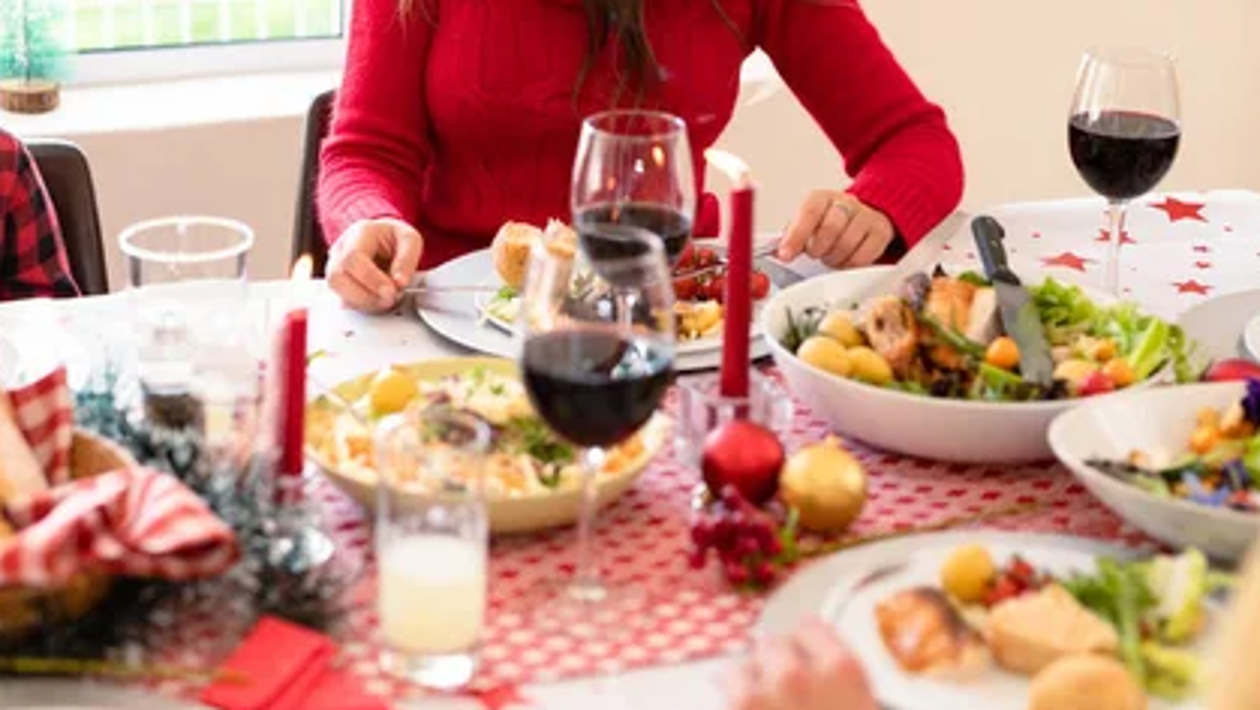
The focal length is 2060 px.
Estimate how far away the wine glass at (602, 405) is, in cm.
121.3
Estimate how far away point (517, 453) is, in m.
1.304
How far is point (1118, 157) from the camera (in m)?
1.669
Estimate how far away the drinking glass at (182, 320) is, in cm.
134.4
